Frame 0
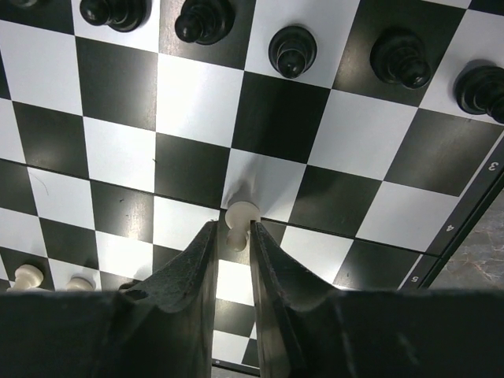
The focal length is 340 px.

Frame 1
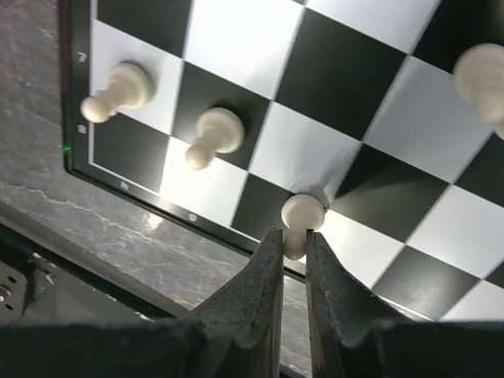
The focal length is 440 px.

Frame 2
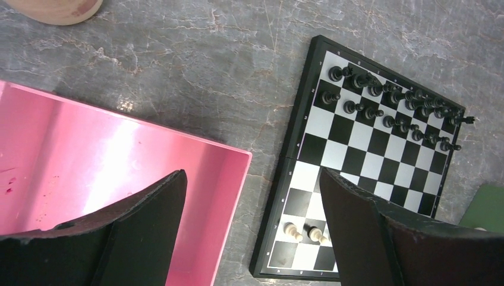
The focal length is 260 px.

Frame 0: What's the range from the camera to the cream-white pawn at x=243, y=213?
I'd estimate 0.149 meters.
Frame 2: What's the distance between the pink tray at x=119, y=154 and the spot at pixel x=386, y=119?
That's roughly 0.308 meters.
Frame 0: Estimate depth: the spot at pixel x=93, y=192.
Approximately 0.160 meters.
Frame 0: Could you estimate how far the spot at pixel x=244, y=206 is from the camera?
0.150 meters or so.
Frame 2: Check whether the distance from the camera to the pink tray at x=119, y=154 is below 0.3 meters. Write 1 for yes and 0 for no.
1
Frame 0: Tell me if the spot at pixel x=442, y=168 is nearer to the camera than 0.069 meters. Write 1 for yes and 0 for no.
0
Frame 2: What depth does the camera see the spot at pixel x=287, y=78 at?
0.293 meters, roughly.
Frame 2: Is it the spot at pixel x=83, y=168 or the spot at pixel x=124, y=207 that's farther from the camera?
Farther: the spot at pixel x=83, y=168
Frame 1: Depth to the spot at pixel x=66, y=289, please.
It's 0.296 meters away.
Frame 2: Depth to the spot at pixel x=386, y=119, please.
Approximately 0.323 meters.
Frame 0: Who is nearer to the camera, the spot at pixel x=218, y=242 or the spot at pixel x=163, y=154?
That would be the spot at pixel x=163, y=154.
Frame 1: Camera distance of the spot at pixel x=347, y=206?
About 0.153 meters.
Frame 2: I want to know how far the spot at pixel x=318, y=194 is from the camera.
0.307 meters or so.
